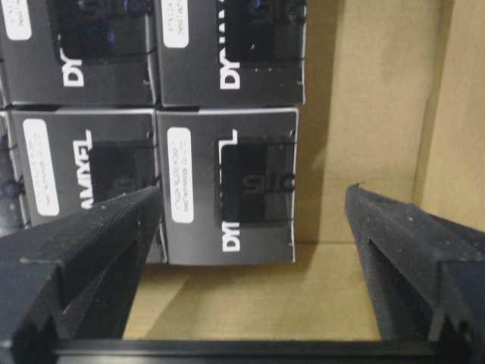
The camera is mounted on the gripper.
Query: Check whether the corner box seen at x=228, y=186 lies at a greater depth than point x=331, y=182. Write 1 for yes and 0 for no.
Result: 0
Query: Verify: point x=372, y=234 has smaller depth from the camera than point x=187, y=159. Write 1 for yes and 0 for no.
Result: 1
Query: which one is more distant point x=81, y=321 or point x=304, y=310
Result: Point x=304, y=310
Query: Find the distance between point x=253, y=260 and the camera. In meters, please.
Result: 0.184 m
